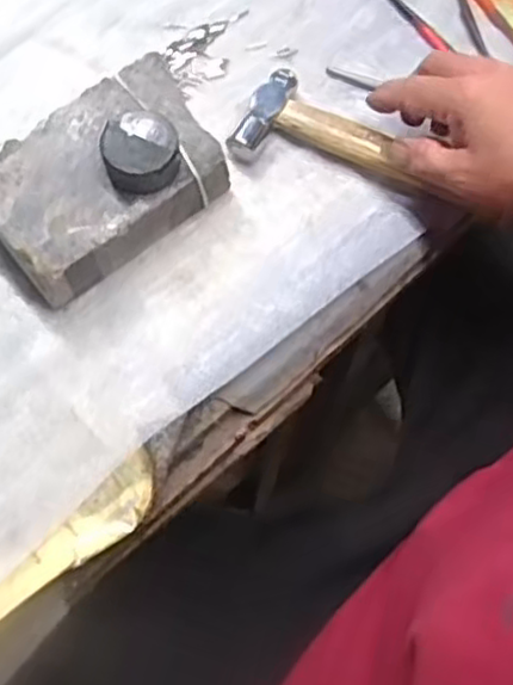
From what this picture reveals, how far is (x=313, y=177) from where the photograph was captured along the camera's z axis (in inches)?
18.21

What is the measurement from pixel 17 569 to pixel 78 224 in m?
0.164

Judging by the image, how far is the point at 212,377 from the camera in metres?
0.412

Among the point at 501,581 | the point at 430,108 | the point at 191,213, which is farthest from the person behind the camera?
the point at 191,213

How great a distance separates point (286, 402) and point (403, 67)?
0.219 m

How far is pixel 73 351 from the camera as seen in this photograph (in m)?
0.427

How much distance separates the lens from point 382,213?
1.477ft

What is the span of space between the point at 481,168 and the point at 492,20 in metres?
0.171

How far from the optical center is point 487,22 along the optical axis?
0.500 metres

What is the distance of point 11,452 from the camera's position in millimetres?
414

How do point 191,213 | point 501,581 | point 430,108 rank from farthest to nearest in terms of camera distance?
point 191,213
point 430,108
point 501,581

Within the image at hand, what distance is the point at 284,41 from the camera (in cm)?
49.2

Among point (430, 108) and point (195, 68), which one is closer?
point (430, 108)

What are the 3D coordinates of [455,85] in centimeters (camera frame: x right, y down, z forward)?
(9.7, -12.6, 38.9)

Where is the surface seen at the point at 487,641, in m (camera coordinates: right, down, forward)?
(0.071, 0.090, 0.261)

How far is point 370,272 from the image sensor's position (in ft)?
1.427

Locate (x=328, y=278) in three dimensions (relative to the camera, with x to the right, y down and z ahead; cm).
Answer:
(3.8, -3.5, 43.4)

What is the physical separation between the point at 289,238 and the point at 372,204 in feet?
0.171

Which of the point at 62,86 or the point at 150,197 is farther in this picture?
the point at 62,86

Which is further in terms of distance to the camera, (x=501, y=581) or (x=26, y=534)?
(x=26, y=534)

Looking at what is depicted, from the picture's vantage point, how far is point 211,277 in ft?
1.427

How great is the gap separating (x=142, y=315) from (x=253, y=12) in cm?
21.1

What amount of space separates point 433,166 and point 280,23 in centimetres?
16.1
